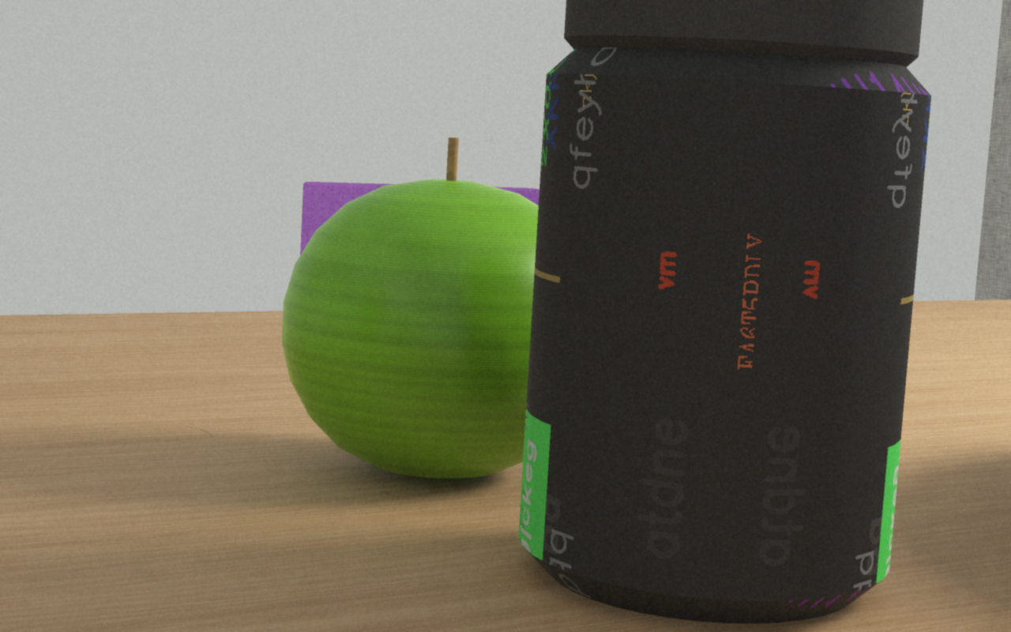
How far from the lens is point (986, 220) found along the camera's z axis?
226.3 centimetres

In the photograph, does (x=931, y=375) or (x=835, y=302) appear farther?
(x=931, y=375)

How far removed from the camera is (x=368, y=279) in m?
0.367

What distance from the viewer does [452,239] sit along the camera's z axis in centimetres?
36.9

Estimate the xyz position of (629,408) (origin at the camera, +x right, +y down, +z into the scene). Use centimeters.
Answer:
(2.2, 1.6, 29.2)

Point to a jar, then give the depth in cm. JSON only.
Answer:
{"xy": [723, 303], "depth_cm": 28.4}

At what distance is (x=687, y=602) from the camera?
293 millimetres

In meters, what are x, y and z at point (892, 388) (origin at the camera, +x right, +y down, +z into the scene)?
(0.070, 0.013, 0.302)

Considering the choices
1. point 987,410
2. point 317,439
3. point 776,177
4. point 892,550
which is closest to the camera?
point 776,177

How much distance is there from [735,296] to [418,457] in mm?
115

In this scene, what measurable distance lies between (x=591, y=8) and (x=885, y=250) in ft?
0.221

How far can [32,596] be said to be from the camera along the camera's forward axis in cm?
28.9

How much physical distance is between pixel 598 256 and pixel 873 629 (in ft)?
0.272

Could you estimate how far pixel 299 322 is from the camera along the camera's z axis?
0.380 m

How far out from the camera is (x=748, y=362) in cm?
28.5

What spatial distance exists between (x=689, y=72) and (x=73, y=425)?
0.725 feet

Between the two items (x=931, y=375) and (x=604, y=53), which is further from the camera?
(x=931, y=375)

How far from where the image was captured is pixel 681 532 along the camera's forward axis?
29.0 centimetres
